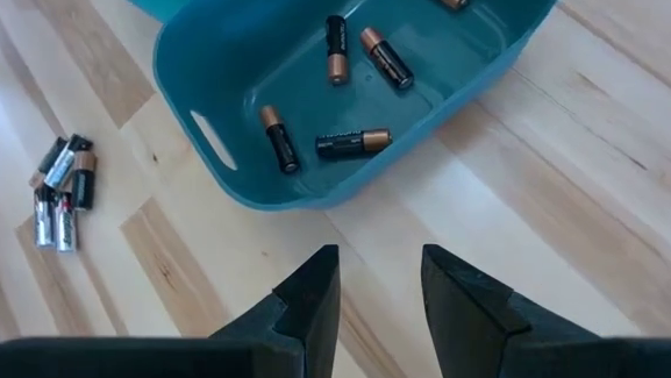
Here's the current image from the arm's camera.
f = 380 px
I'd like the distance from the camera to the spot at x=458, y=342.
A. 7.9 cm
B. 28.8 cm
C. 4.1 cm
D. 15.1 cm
A. 7.9 cm
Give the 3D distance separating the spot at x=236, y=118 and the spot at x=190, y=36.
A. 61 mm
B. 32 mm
A. 61 mm
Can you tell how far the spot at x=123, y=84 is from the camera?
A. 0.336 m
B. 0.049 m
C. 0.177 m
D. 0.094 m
A. 0.336 m
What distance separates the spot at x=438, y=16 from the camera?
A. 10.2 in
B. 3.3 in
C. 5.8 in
A. 10.2 in
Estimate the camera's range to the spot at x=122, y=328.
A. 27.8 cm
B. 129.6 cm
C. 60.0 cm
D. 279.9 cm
A. 27.8 cm
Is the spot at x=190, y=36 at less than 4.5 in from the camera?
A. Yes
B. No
B. No
